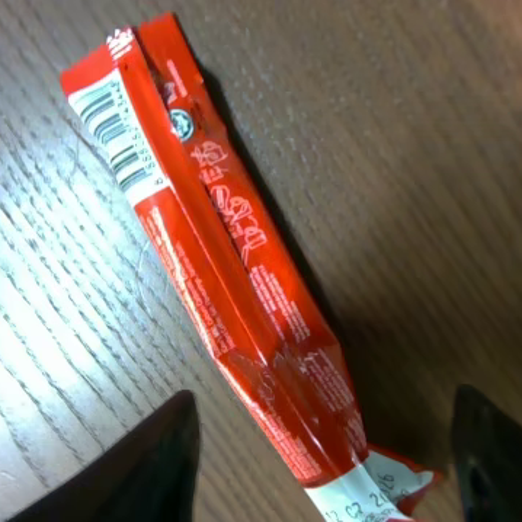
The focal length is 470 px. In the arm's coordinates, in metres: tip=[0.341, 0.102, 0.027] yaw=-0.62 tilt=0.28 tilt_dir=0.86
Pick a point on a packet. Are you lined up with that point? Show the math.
Packet: pixel (135, 92)
Going straight down, the gripper lands at: (313, 360)
Gap right in the picture: about -0.043 m
Gap up in the picture: about 0.071 m
Picture right, in the arm's axes = (cos(yaw), sin(yaw)) = (cos(-0.62), sin(-0.62)) = (0.814, -0.581)
Picture up, in the arm's axes = (-sin(yaw), cos(yaw)) = (0.581, 0.814)
Move = gap right * picture right + gap up * picture up = -0.043 * (0.814, -0.581) + 0.071 * (0.581, 0.814) = (0.006, 0.083) m
New position = tip + move = (0.341, 0.102) + (0.006, 0.083) = (0.347, 0.185) m
Length of the move = sqrt(0.006^2 + 0.083^2) = 0.083 m
Lined up (within 0.02 m)? 0.083 >= 0.02, so no
